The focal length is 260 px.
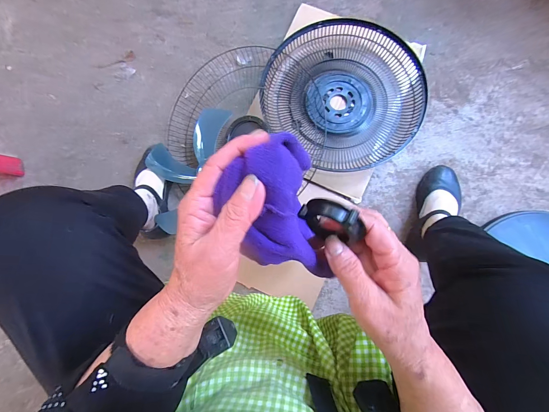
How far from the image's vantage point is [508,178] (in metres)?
0.67

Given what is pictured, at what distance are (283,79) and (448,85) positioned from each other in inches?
17.67

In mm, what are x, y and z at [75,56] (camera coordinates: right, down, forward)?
(-587, -439, 768)

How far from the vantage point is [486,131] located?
2.240 feet

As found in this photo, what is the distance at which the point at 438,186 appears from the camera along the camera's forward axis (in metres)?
0.63

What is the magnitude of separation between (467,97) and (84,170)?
1059 millimetres

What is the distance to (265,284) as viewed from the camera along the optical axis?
0.70 meters

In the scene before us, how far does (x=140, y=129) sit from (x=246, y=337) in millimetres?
628

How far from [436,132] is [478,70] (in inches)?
8.39

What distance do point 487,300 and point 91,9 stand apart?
116.0cm

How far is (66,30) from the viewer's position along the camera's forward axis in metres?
0.78

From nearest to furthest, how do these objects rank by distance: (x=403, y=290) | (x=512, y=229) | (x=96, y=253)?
(x=403, y=290), (x=96, y=253), (x=512, y=229)

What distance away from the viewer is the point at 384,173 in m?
0.68

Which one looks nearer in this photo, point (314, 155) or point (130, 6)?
point (314, 155)

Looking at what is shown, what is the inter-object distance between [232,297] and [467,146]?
699 mm

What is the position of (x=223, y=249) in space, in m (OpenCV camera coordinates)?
(-0.034, 0.029, 0.174)

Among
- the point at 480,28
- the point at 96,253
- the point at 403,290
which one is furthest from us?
the point at 480,28

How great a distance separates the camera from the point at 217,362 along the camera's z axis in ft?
1.10

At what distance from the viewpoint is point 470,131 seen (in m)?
0.69

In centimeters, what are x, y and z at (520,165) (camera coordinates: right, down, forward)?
(63.1, -10.5, 66.9)

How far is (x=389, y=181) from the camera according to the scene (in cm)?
67.5

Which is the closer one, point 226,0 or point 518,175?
point 518,175

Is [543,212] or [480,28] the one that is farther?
[480,28]
